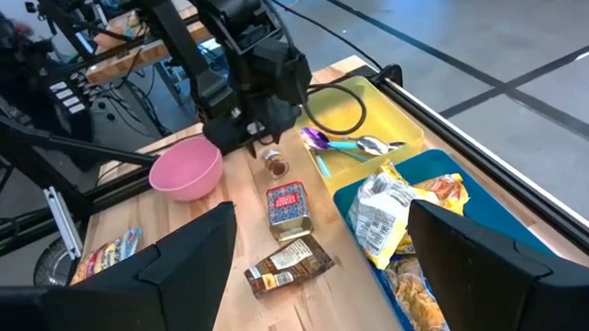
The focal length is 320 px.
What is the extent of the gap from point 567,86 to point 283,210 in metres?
2.005

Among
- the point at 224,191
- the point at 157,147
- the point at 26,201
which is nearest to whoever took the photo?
the point at 224,191

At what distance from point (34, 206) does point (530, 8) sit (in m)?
4.002

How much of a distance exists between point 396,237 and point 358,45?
265.2 cm

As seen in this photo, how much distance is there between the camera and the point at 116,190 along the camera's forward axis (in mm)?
745

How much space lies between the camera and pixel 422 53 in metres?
2.375

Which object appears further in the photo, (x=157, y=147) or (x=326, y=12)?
(x=326, y=12)

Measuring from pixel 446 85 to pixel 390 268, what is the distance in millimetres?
1917

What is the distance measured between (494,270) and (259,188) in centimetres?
57.2

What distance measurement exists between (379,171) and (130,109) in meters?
1.601

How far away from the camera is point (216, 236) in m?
0.085

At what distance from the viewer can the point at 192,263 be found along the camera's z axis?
7.2cm

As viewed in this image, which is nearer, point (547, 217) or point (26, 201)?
point (547, 217)

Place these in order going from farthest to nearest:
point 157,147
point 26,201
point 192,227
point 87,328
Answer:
1. point 26,201
2. point 157,147
3. point 192,227
4. point 87,328

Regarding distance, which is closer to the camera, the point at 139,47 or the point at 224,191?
the point at 224,191

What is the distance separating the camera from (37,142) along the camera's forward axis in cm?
59.4

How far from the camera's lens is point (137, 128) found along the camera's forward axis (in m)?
2.619

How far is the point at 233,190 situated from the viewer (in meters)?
0.654

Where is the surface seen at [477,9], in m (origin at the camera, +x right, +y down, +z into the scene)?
(1.526, -1.302, 2.626)

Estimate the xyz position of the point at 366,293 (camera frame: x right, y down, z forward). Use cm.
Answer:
(9.7, 17.3, 43.3)

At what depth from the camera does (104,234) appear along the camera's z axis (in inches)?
26.17

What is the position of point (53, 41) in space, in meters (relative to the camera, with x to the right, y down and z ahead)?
(-1.355, -0.697, 1.810)

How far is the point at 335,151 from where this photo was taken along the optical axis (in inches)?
25.42
